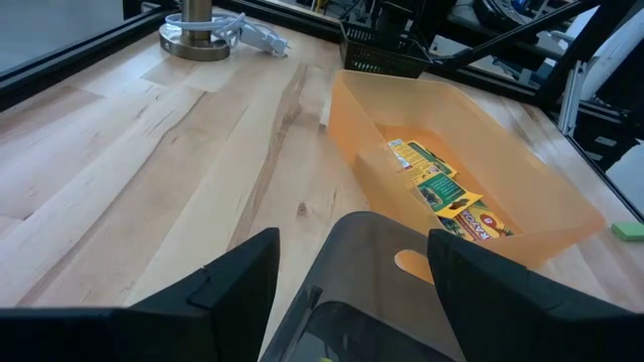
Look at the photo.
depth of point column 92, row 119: 30.7 cm
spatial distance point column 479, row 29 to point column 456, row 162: 65.6 cm
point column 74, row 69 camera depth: 35.3 cm
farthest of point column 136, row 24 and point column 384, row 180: point column 136, row 24
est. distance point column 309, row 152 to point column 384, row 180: 10.3 cm
